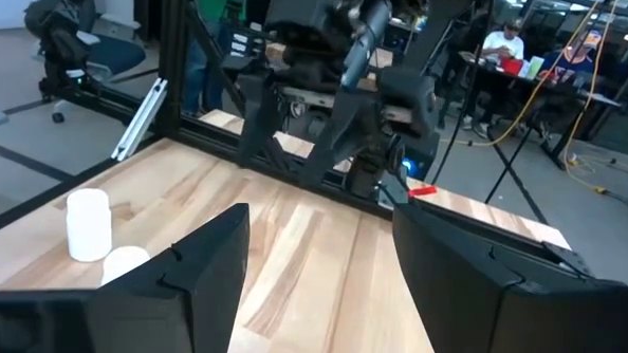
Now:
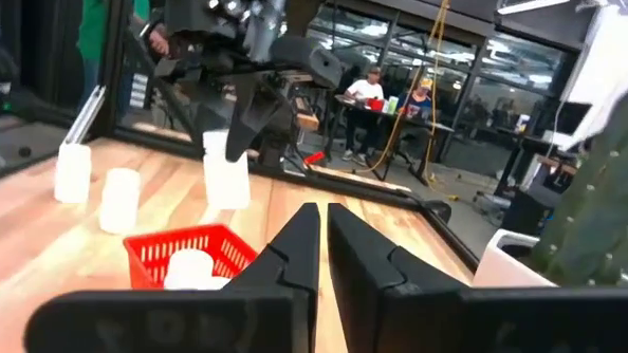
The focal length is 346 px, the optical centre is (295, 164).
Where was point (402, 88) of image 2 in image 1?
[550, 42]
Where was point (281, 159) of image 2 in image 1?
[375, 187]
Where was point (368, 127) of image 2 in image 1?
[496, 92]
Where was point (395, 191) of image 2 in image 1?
[541, 246]
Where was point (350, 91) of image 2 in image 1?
[479, 47]
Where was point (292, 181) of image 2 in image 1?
[387, 218]
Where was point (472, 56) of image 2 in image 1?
out of view
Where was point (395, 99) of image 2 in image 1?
[540, 60]
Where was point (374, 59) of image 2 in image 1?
[516, 3]
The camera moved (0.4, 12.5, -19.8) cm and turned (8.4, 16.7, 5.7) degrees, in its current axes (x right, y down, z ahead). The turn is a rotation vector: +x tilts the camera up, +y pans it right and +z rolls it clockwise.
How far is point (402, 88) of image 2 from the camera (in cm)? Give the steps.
In image 1: (550, 42)
Lens distortion: small
Corrected for the turn = (550, 42) rotated by (-8.4, -16.7, -5.7) degrees = (404, 94)
Shift in y = 94 - 88 = 6 px, too small to triangulate
Depth by eye ~ 448.6 cm
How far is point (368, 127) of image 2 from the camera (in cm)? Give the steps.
In image 1: (496, 92)
Lens distortion: small
Corrected for the turn = (496, 92) rotated by (-8.4, -16.7, -5.7) degrees = (371, 136)
Shift in y = 136 - 127 = 9 px, too small to triangulate
Depth by eye ~ 418.4 cm
